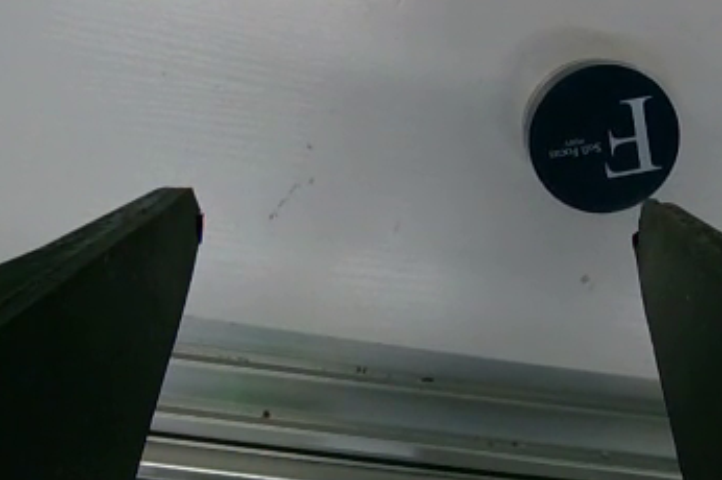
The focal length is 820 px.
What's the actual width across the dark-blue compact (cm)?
Probably around 6.4 cm.
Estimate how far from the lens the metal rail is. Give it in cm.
Depth: 38.8 cm.
